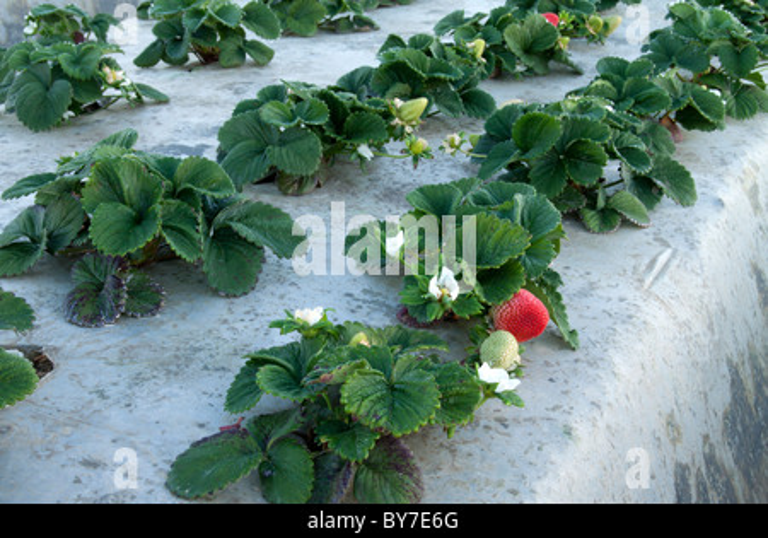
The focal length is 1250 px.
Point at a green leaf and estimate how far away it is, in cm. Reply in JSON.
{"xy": [391, 398], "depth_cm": 82.7}
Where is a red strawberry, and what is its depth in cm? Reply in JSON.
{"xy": [521, 316], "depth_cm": 94.8}
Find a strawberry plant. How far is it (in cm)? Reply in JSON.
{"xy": [338, 415], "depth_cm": 83.8}
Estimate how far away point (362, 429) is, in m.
0.822
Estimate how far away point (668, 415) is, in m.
0.986
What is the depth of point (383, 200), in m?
1.243
